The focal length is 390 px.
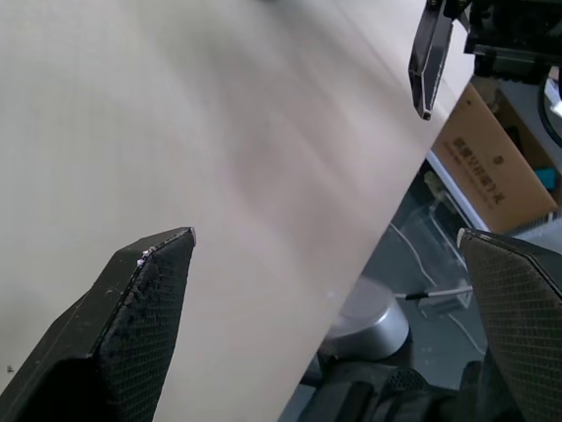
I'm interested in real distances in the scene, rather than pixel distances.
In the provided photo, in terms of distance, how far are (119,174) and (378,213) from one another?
0.158 m

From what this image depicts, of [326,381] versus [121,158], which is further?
[326,381]

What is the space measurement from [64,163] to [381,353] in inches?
12.69

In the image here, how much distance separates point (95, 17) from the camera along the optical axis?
0.176 metres

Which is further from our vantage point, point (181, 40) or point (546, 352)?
point (181, 40)

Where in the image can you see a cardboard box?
(496,166)

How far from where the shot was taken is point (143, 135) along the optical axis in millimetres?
165

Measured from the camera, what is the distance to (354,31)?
35.0cm

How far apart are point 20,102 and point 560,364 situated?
0.562 ft

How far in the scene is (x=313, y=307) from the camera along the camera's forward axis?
7.13 inches

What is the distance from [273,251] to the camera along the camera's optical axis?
181 millimetres

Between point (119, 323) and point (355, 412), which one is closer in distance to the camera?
point (119, 323)

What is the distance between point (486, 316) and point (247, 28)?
0.224m

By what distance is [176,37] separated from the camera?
0.666 ft

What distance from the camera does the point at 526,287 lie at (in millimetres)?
72

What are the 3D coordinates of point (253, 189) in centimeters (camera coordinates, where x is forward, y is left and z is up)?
(19.0, 1.3, 1.0)

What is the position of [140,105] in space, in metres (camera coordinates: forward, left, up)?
(0.170, 0.061, 0.046)

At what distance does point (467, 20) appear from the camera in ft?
0.651
